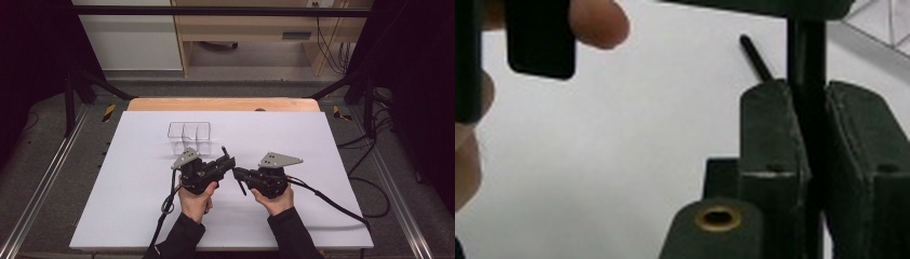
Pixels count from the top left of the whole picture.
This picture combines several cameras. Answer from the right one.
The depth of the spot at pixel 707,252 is 0.063 metres.
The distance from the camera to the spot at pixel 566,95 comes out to 0.366 metres.
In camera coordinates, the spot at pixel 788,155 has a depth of 0.073 metres.
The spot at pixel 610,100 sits 0.350 metres from the camera.
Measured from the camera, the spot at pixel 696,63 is 0.351 metres away.
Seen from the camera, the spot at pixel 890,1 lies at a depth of 0.282 metres.
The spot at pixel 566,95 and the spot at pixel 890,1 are 0.203 metres apart.
